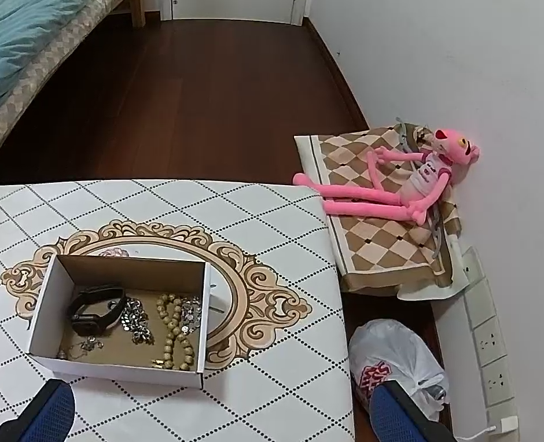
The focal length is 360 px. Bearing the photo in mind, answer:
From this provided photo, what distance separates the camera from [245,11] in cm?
212.0

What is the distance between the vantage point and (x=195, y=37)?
1.912m

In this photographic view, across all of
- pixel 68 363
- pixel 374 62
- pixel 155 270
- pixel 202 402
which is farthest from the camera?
pixel 374 62

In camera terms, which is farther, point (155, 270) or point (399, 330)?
point (399, 330)

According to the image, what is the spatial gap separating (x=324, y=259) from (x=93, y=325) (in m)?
0.304

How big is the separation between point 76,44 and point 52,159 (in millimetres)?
443

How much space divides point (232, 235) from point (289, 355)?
0.583ft

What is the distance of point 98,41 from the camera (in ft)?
5.987

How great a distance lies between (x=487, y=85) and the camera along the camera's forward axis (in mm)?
666

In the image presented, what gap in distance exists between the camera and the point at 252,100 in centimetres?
150.7

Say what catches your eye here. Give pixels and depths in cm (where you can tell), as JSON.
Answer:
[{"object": "white plastic bag", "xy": [395, 360], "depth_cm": 70.8}, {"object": "pink plush toy", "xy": [404, 183]}]

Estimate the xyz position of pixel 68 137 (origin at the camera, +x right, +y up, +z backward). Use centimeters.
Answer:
(-78.1, 36.2, -122.5)

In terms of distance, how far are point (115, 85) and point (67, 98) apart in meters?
0.234

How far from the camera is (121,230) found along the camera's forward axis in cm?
45.9

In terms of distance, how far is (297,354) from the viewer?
0.390 metres

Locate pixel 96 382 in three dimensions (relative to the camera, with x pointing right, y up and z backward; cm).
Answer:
(-19.0, -17.4, -32.8)

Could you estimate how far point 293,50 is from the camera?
1933 millimetres

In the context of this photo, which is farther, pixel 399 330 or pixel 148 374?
pixel 399 330
